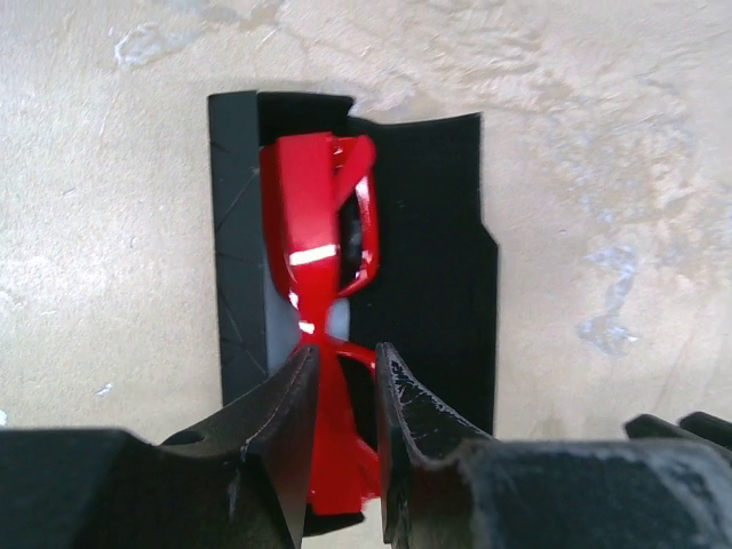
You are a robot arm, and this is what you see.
- I'd like the distance from the camera to the point at (x=638, y=508).
A) 59 mm
B) 29 mm
C) 84 mm
D) 42 mm
- B) 29 mm
- Distance of the point at (x=464, y=101) from the lens?
A) 204 mm
B) 71 mm
C) 101 mm
D) 144 mm
- A) 204 mm
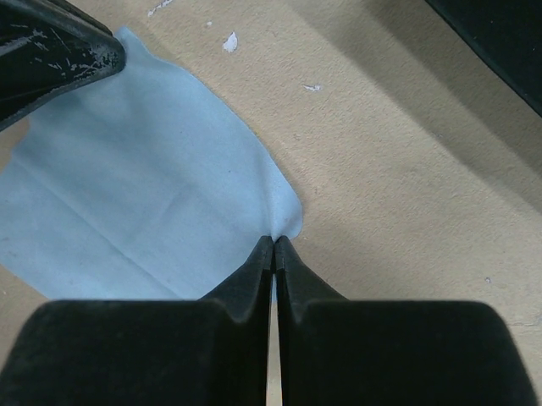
- I'd like the distance from the camera to the point at (x=87, y=246).
A) 161 mm
B) 304 mm
- A) 161 mm
- Distance of the point at (x=109, y=253) from the lens?
A) 884 mm
B) 284 mm
C) 161 mm
D) 501 mm
- C) 161 mm
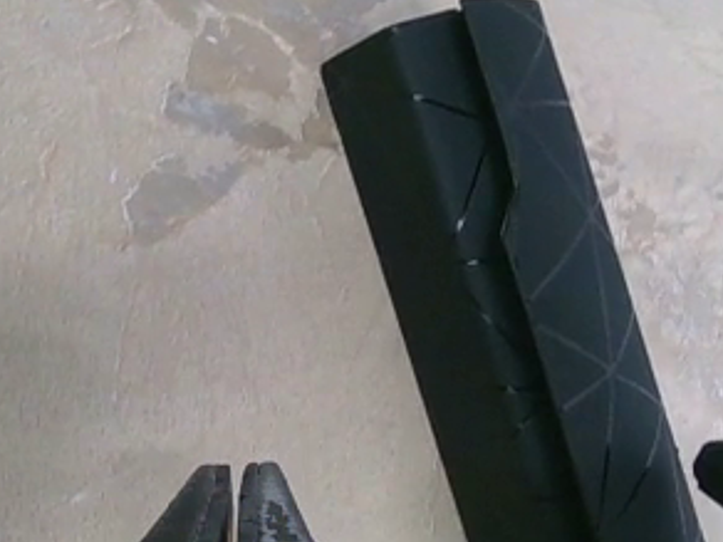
- I'd like the distance from the camera to the point at (x=38, y=253).
A) 177 mm
B) 104 mm
- A) 177 mm
- Distance of the point at (x=129, y=186) from the lens?
A) 83 mm
B) 297 mm
C) 194 mm
D) 127 mm
- C) 194 mm
